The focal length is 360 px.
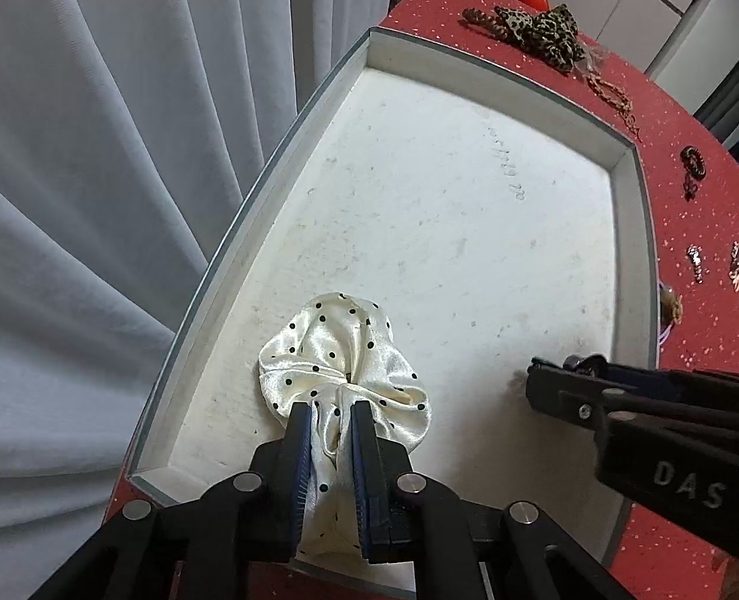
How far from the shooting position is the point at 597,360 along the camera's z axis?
0.134 meters

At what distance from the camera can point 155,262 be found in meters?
0.375

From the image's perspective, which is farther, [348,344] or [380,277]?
[380,277]

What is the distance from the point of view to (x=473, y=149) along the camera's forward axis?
206mm

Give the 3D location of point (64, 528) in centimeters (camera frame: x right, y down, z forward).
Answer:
(-42.0, 31.8, 29.4)

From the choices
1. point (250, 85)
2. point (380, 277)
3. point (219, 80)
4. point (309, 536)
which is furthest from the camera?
point (250, 85)

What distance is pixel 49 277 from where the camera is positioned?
0.718ft

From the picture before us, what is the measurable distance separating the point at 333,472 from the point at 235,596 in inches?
2.79

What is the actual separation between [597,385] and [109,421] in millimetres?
559

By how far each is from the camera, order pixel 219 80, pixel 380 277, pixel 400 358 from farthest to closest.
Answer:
pixel 219 80 → pixel 380 277 → pixel 400 358

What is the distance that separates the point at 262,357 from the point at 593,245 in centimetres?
20.1

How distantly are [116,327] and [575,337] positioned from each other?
0.442 metres

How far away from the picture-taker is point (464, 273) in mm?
175

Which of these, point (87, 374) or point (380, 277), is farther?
point (87, 374)

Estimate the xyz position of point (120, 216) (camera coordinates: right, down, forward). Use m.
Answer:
(-0.239, -0.086, 0.286)

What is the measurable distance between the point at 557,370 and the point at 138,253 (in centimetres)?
40.4

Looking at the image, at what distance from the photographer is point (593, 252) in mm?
194

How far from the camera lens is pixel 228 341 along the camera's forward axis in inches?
5.99

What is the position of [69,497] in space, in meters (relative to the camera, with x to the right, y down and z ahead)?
(-0.384, 0.254, 0.296)

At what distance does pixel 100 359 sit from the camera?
396 millimetres

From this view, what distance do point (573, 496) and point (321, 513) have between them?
0.131m

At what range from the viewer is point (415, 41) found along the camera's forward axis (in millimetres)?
199
